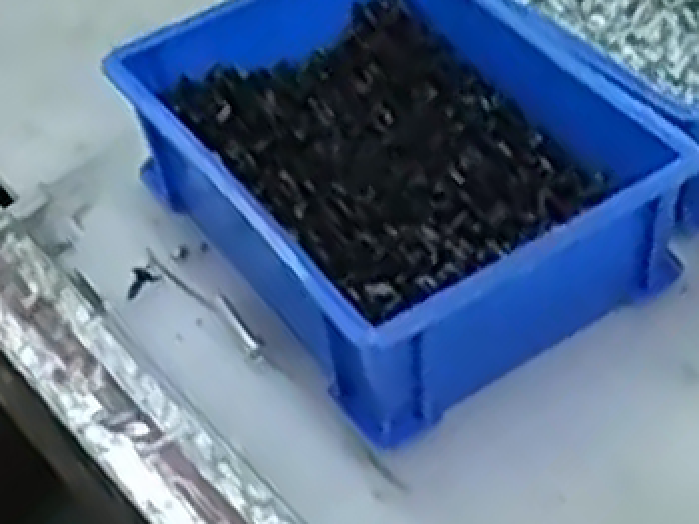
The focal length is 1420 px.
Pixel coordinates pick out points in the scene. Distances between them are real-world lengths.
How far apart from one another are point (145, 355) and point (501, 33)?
0.20m

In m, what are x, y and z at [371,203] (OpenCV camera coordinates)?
(0.009, -0.023, 0.546)

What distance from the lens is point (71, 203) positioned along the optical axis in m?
0.60

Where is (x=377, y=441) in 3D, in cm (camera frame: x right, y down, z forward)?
(1.0, 6.4, 50.3)

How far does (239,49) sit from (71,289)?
121 millimetres

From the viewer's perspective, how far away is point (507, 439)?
1.620ft

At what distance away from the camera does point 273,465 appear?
0.50 meters

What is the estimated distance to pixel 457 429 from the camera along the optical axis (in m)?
0.50

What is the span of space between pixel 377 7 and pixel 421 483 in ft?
0.74

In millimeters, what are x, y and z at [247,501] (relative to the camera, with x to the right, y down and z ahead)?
(-35, 82, 487)

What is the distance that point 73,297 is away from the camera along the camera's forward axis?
0.56m

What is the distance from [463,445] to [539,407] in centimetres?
3.1

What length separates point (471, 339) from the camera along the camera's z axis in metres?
0.48

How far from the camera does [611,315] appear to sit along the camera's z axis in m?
0.52

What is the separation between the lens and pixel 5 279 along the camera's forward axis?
1.874 feet

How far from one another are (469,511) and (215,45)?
8.87 inches

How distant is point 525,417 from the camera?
499 millimetres
